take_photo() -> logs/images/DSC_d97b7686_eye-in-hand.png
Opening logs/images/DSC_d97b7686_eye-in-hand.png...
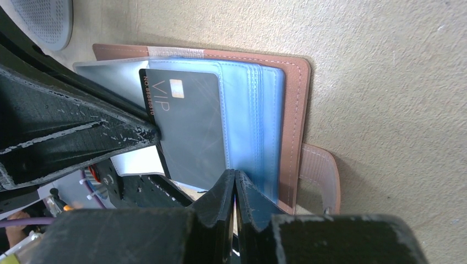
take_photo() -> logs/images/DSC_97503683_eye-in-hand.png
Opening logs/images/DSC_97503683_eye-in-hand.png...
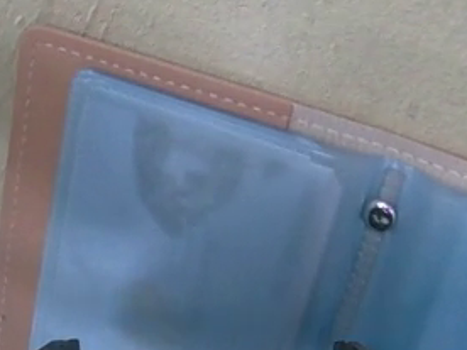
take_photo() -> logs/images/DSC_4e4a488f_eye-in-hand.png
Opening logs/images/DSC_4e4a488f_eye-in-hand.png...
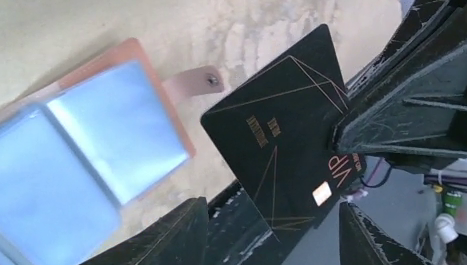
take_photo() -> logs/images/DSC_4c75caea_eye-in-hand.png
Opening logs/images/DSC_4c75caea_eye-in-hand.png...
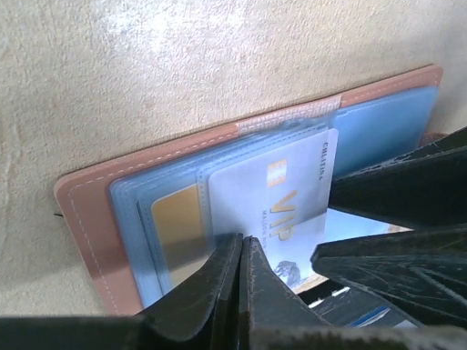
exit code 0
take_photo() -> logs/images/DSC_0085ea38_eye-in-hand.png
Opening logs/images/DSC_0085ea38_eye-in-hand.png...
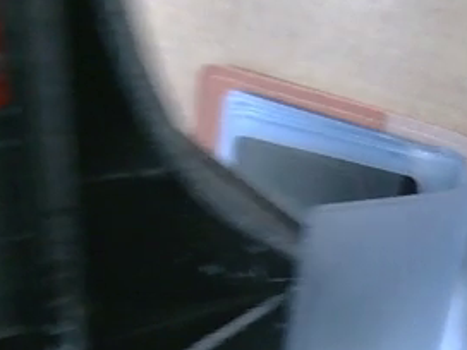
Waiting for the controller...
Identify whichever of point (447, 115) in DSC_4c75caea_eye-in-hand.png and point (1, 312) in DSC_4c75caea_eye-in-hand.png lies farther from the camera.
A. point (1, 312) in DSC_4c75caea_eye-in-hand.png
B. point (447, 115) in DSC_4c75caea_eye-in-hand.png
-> B
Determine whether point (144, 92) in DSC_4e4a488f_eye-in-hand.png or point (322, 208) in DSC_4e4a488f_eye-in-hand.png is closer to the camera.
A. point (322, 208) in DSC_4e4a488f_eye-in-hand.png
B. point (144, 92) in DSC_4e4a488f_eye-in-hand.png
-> A
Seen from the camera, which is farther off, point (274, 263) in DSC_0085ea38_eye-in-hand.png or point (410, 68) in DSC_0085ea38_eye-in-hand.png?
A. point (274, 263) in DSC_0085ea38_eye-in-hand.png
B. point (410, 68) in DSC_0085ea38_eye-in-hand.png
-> B
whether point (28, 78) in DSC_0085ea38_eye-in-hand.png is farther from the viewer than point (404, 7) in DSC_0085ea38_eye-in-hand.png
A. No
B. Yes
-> A
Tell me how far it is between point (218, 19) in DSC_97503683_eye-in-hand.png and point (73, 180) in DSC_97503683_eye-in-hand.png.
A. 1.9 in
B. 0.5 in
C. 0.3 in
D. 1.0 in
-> A
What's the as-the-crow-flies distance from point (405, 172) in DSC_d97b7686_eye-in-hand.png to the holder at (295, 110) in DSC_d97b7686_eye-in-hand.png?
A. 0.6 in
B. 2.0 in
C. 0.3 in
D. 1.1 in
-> B
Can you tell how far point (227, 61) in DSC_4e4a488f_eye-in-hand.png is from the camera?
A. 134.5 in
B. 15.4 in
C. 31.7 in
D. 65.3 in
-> B
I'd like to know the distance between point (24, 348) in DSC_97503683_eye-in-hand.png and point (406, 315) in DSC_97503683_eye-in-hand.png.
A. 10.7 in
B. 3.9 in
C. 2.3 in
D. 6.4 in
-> B
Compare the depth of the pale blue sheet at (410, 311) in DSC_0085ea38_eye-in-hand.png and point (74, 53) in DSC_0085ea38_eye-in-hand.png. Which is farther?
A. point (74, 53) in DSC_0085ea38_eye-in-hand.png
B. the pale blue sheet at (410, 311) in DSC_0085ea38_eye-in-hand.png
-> B
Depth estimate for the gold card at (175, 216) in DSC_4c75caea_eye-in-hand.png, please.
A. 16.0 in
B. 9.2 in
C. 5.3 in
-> C
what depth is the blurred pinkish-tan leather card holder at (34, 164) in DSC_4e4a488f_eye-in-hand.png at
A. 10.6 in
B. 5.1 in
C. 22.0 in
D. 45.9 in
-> A
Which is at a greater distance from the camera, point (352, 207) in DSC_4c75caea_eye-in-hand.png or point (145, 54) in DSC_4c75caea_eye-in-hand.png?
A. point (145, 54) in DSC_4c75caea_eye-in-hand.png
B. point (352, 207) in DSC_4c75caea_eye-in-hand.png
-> B
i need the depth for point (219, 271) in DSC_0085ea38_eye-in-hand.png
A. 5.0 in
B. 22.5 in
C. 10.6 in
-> A
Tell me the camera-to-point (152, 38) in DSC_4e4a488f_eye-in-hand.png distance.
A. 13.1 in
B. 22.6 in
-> A
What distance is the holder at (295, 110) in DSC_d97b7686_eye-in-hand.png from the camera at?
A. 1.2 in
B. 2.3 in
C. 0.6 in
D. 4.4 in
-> D
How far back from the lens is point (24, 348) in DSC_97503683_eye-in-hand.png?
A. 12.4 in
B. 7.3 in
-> B
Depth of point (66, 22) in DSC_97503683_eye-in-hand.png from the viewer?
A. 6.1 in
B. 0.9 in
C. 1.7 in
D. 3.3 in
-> A
